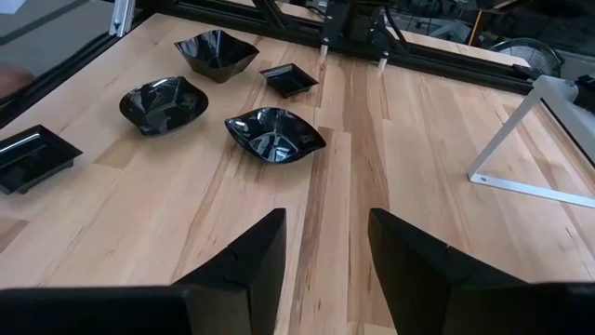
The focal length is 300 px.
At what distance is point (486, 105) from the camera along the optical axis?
0.51m

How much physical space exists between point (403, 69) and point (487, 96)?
0.509 feet

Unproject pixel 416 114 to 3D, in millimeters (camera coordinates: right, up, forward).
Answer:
(170, 79, 451)

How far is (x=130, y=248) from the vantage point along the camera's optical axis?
242mm

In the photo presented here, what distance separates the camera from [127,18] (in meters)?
0.47

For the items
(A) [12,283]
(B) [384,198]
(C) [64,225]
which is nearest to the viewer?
(A) [12,283]

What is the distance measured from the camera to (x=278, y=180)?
31.8 centimetres

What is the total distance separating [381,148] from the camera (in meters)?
0.38

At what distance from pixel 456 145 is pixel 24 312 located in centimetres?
45.5

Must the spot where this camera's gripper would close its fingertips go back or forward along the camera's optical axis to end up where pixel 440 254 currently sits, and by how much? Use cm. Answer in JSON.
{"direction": "back", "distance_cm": 4.0}

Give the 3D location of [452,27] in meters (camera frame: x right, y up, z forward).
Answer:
(1.406, 1.315, 2.802)

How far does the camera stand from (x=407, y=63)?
0.55 m

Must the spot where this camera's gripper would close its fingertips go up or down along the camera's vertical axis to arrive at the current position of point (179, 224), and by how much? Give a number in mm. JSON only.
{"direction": "down", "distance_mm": 32}

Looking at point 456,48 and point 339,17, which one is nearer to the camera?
point 339,17

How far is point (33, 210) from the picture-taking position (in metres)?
0.25

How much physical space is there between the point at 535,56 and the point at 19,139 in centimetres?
212.4

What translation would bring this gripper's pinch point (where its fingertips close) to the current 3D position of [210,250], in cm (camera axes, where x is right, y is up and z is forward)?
(-8.8, -5.2, 14.4)

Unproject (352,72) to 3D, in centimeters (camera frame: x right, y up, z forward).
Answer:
(8.5, 16.1, 50.9)

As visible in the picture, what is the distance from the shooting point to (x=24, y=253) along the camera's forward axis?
22.5 cm

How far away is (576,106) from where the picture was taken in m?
0.25

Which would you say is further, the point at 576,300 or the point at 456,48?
the point at 456,48

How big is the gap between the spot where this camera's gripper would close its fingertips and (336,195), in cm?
21.0

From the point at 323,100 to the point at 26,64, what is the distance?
38.2 cm

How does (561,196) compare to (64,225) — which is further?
(561,196)

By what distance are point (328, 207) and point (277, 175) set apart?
64mm

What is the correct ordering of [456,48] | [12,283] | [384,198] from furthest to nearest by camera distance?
[456,48] → [384,198] → [12,283]

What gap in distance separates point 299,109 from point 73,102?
270 millimetres
